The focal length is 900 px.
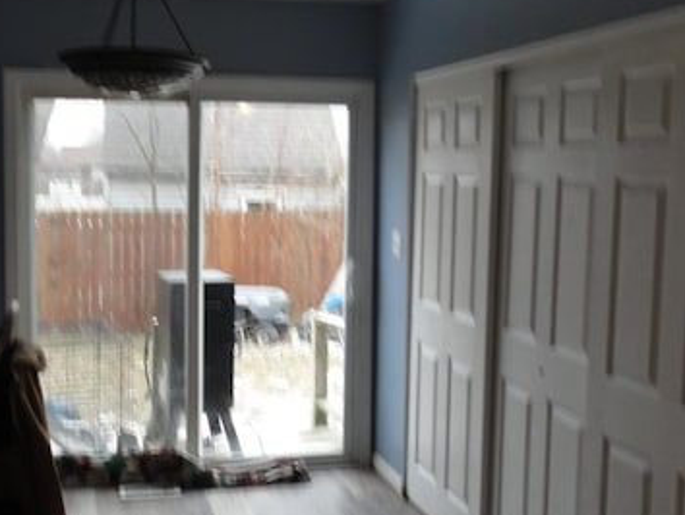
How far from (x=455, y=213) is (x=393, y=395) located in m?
1.23

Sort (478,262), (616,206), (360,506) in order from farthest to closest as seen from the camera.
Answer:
(360,506)
(478,262)
(616,206)

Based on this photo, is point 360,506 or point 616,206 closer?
point 616,206

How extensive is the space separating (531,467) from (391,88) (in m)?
2.09

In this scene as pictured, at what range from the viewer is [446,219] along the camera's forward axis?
4014mm

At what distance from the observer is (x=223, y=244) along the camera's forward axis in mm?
4809

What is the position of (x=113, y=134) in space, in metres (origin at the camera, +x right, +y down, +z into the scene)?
(-1.19, -0.64, 4.59)

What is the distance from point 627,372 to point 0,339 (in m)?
1.99

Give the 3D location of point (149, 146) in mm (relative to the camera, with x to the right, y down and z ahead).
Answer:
(-1006, -581, 4633)

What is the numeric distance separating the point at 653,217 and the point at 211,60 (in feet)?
8.72

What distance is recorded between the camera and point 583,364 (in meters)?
3.06

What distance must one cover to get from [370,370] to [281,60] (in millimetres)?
1742

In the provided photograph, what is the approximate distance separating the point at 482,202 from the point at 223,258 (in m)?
1.69

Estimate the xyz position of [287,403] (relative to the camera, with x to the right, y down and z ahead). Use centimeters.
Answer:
(-31, 81, 504)

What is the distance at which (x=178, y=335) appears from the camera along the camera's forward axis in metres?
4.78

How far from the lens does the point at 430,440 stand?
4.25 metres

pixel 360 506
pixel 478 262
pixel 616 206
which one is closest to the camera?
pixel 616 206

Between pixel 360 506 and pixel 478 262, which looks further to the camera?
pixel 360 506

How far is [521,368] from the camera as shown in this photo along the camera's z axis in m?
3.46

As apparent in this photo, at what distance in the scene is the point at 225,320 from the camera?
4.85 metres

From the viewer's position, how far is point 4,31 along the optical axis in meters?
4.32

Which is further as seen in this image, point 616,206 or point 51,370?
point 51,370

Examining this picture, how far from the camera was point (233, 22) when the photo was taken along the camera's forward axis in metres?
4.61
